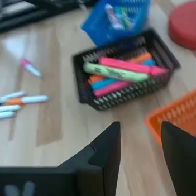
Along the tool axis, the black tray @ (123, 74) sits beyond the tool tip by 0.193m.
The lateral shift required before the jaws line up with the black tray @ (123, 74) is 0.012m left.
